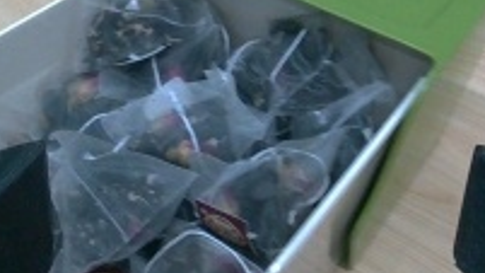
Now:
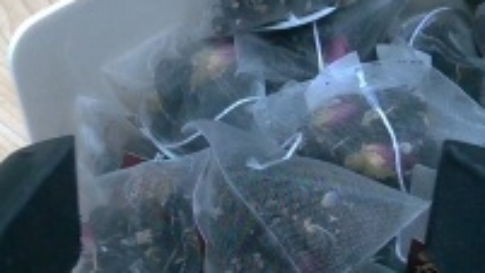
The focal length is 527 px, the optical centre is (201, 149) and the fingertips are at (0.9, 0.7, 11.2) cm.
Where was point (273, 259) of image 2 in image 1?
[108, 222]
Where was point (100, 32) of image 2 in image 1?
out of view
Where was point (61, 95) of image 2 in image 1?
out of view
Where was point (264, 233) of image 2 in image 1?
[96, 203]
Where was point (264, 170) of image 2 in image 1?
[95, 160]
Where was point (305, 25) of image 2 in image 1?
[147, 60]
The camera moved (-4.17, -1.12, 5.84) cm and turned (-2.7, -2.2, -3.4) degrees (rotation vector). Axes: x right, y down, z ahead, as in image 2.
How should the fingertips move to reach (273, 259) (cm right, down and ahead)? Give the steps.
Same point in image 1: (108, 222)
Lens distortion: small
Corrected for the turn = (108, 222) rotated by (2.7, 2.2, 3.4) degrees = (126, 192)
Disparity in x = 126 - 273 = -147 px
Pixels from centre = 126 - 201 = -75 px
Depth = (focal length * move right - pixels from centre * move ahead) / disparity = (527 * (-4.17) - (-75) * 5.84) / (-147) = (-2197.59 - (-438)) / (-147) = -1759.59 / (-147) = 12.0 cm
Right of the camera = (x - centre x) * depth / focal length = (273 - 201) * 12.0 / 527 = 1.6 cm
Down from the camera = (y - centre y) * depth / focal length = (259 - 149) * 12.0 / 527 = 2.5 cm
Offset = (right, down, depth) - fingertips = (1.6, 2.5, 12.0) - (0.9, 0.7, 11.2) = (0.7, 1.8, 0.8) cm
Between the fingers? no
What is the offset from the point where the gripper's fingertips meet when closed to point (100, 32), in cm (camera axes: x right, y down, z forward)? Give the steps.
Same point in image 1: out of view, so can't triangulate
Estimated depth ≈ 14.1 cm
Right of the camera = (x - centre x) * depth / focal length = (100 - 201) * 14.1 / 527 = -2.7 cm
Down from the camera = (y - centre y) * depth / focal length = (32 - 149) * 14.1 / 527 = -3.1 cm
Offset = (right, down, depth) - fingertips = (-2.7, -3.1, 14.1) - (0.9, 0.7, 11.2) = (-3.6, -3.8, 2.9) cm
Between the fingers? no
